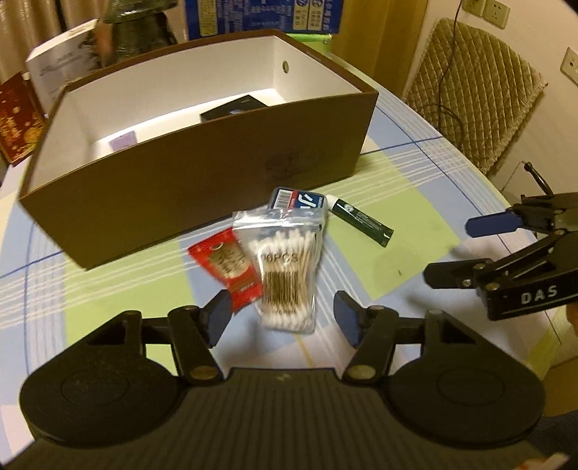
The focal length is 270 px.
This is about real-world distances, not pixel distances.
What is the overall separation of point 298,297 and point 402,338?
11.9 centimetres

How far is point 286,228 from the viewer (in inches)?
8.38

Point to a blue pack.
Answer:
(300, 203)

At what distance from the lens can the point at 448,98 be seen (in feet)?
2.23

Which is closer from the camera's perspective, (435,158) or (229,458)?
(229,458)

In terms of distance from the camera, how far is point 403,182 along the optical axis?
324 millimetres

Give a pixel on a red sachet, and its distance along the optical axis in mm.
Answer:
(228, 264), 219 mm

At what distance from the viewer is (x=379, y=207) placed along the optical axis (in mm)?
297

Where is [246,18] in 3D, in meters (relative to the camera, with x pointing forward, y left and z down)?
(0.349, 0.061, -0.358)

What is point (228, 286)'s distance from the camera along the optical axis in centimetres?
21.2

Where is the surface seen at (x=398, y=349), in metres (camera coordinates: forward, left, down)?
(0.204, -0.101, 0.104)

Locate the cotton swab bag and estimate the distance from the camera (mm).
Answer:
(285,275), 199 mm

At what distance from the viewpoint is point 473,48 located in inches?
20.02

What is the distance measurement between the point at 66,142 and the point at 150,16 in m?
0.24

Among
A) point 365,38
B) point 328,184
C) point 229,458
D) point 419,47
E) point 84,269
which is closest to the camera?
point 229,458

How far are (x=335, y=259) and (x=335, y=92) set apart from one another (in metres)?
0.19

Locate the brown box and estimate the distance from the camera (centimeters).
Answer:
(202, 188), 22.8 centimeters

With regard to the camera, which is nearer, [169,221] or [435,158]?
[169,221]

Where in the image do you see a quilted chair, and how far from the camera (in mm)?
[473,94], 589 mm

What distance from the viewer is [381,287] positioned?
23.9 centimetres

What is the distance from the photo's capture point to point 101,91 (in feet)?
0.95

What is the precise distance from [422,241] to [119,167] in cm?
30.0
